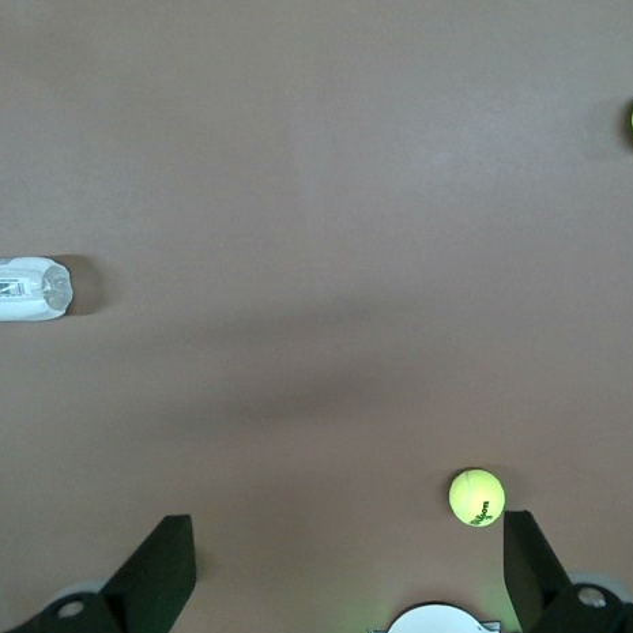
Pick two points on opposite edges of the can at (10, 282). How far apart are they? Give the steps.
Real size ≈ 7.2 cm
Opposite edges: (10, 259), (10, 321)
Size in pixels = 321 − 259 = 62 px
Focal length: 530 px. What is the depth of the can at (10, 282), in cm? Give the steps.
Distance = focal length × real size / size in pixels = 530 × 7.2 / 62 = 61.5 cm
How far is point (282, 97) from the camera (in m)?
0.592
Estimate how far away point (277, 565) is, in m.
0.732
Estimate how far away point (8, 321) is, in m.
0.666
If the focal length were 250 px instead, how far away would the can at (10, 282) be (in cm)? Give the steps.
Distance = focal length × real size / size in pixels = 250 × 7.2 / 62 = 29.0 cm
